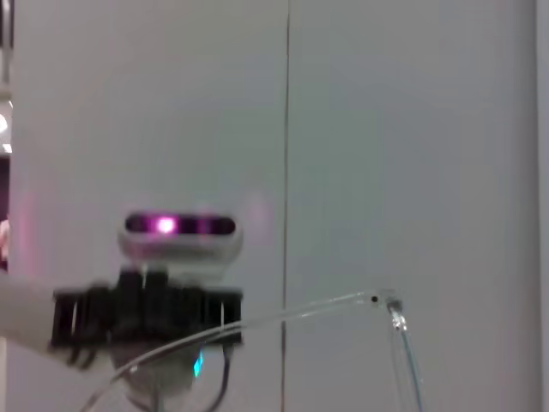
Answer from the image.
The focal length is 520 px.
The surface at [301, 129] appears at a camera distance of 0.811 m.
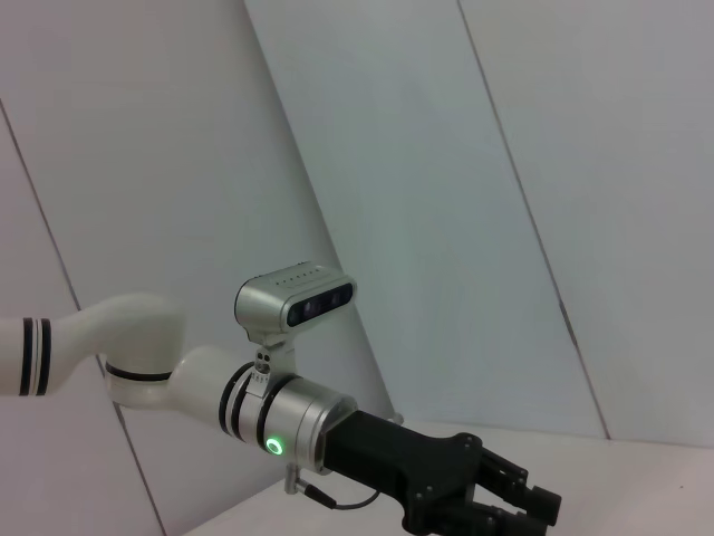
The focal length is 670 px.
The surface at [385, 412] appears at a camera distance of 1.098 m.
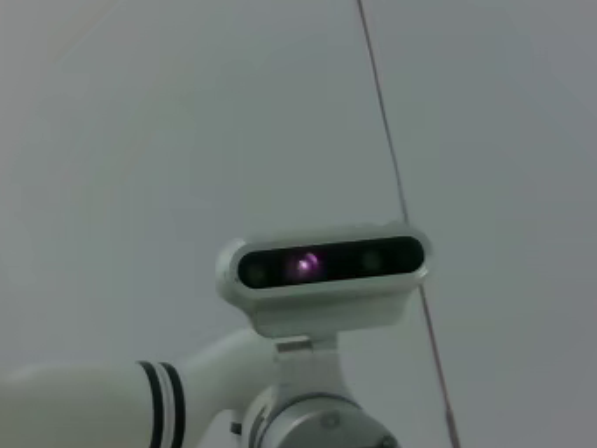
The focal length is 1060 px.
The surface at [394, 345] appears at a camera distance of 0.858 m.
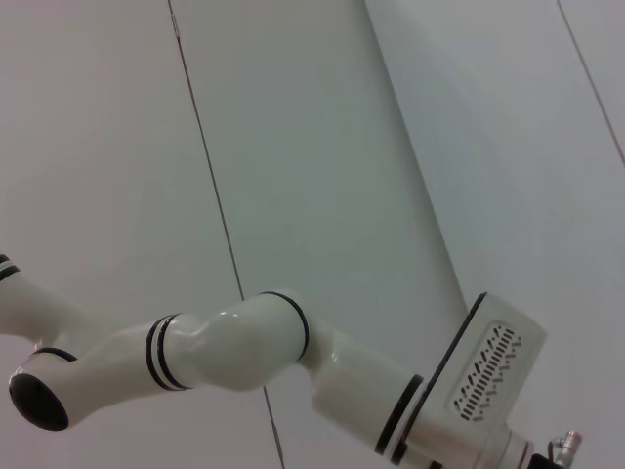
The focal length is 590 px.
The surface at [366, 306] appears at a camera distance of 1.026 m.
